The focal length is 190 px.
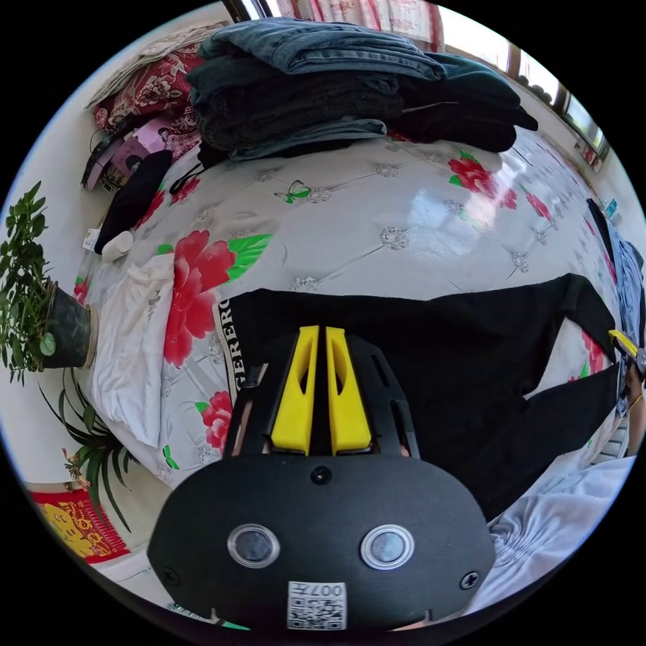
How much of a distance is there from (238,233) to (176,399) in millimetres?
265

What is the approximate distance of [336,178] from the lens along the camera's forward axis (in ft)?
0.836

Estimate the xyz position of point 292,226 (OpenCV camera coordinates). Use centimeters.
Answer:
(-4.6, -14.3, 24.2)

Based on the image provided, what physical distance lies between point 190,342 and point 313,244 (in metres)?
0.217

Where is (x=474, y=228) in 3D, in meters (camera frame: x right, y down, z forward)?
(0.228, -0.152, 0.211)

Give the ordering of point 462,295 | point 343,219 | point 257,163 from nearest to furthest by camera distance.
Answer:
1. point 462,295
2. point 343,219
3. point 257,163

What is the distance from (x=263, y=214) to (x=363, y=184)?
164mm

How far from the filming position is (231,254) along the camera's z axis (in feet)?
0.804

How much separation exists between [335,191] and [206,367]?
0.314m

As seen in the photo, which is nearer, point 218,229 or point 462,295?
point 462,295

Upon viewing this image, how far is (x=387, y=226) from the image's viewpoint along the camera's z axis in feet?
0.742

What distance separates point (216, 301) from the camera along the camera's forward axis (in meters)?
0.234

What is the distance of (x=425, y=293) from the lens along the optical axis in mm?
203

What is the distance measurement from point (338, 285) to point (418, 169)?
0.284m

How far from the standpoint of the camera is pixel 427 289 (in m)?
0.204

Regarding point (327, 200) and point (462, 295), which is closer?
point (462, 295)

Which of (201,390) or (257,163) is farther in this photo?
(257,163)

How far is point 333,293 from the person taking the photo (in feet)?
0.710

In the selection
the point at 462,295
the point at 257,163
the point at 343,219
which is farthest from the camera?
the point at 257,163

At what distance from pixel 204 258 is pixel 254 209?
0.365ft

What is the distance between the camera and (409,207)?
22.9cm

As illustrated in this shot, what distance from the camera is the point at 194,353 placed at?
225 millimetres

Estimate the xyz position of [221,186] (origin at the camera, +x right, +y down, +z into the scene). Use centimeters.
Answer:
(-21.2, -29.0, 28.9)
